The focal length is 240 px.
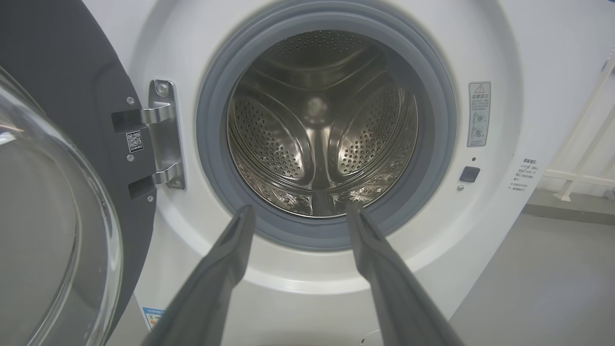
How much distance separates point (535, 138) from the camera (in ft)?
0.94

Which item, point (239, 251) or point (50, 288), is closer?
point (239, 251)

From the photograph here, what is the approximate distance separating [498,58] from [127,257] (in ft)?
1.55

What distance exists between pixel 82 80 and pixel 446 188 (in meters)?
0.42

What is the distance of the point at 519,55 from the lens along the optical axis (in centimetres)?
24.4

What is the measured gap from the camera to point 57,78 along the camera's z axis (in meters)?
0.16

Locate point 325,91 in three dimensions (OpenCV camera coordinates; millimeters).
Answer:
(42, -231, 588)

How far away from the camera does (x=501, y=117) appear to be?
28.8cm

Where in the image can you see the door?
(53,192)

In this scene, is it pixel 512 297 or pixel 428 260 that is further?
pixel 512 297

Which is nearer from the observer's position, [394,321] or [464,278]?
[394,321]

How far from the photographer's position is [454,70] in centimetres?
26.8

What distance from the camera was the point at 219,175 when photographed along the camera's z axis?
1.061 feet

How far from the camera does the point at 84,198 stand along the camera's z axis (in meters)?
0.16

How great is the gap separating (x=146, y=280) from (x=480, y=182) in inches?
21.48

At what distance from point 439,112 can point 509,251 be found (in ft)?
3.30

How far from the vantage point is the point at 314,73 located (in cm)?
55.1

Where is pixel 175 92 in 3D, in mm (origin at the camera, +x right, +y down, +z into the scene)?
(-156, -107, 274)
